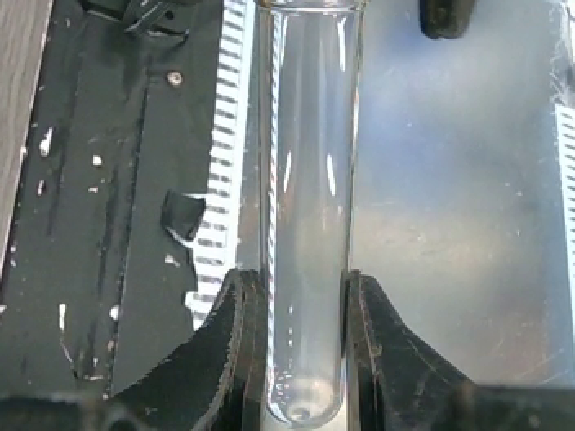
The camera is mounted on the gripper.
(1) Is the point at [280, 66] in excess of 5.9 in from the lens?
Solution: No.
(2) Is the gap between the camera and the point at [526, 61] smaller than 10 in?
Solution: No.
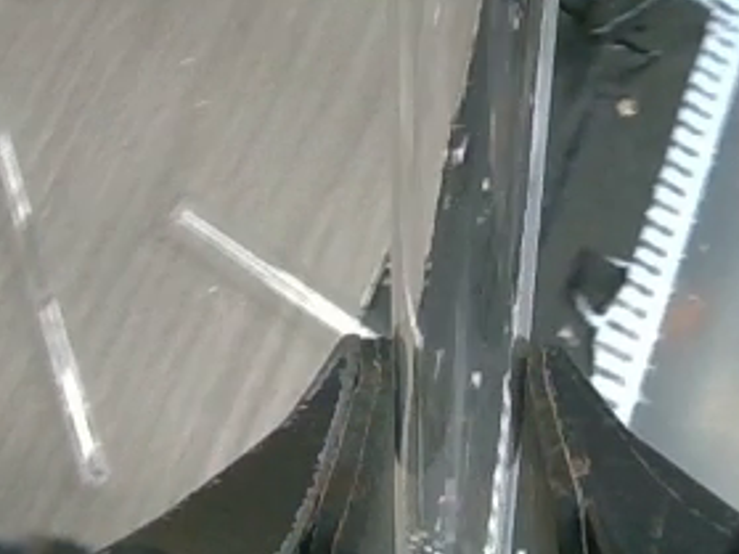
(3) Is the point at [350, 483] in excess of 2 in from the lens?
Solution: Yes.
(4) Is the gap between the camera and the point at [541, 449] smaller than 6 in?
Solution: Yes.
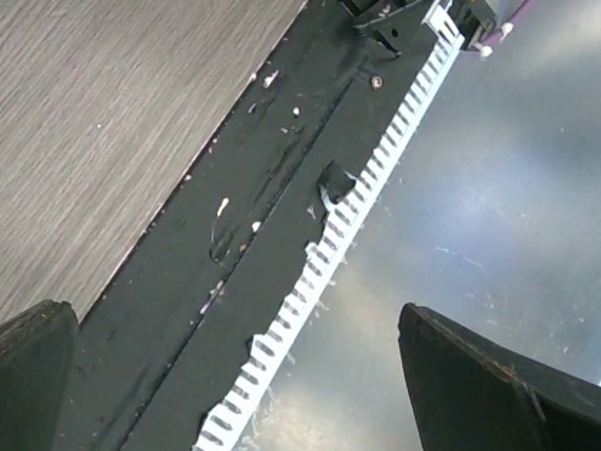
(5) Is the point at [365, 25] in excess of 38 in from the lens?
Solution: No.
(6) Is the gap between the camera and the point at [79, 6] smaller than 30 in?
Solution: Yes.
